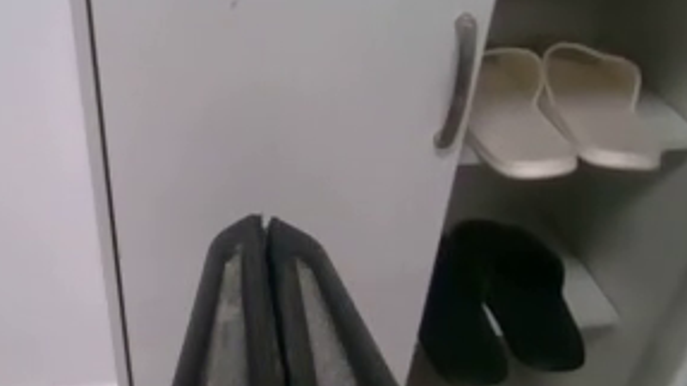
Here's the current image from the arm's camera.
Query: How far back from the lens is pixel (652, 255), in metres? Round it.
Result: 0.66
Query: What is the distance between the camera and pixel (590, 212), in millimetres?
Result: 750
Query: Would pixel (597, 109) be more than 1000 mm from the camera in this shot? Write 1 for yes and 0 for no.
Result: 0
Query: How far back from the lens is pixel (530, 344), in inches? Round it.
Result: 26
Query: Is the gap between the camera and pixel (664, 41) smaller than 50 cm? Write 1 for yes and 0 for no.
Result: 0
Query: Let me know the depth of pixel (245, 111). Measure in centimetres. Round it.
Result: 42
